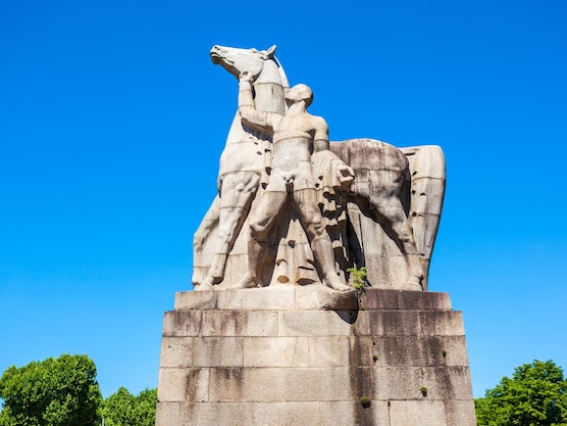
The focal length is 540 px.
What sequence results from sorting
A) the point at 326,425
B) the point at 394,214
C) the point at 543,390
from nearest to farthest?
1. the point at 326,425
2. the point at 394,214
3. the point at 543,390

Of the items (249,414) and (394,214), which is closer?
(249,414)

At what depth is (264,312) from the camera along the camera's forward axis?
10.9 meters

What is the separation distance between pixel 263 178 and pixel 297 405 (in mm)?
5017

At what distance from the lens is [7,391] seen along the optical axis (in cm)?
3416

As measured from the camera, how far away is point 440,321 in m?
11.1

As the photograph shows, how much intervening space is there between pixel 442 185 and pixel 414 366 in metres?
4.75

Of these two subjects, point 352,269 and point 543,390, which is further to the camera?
point 543,390

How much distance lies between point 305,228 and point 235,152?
9.17 ft

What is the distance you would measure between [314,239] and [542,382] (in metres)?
31.1

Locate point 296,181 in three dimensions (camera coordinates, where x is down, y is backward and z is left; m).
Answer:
(-0.68, -11.62, -0.27)

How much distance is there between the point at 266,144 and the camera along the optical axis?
12.8 m

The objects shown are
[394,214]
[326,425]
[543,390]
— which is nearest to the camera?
[326,425]

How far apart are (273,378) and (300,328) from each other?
1087 mm

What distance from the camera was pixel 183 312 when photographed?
11.2 m

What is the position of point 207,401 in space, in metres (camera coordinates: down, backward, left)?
(3.62, -10.36, 1.46)

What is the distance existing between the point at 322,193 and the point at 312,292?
2.09 metres

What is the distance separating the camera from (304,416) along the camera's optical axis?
33.1 ft

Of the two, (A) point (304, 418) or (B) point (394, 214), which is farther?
(B) point (394, 214)

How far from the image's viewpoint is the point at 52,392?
34801mm

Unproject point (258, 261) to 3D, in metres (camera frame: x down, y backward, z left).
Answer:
(1.02, -11.54, 0.53)

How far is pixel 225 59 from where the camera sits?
14.2 meters

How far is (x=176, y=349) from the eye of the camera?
35.9ft
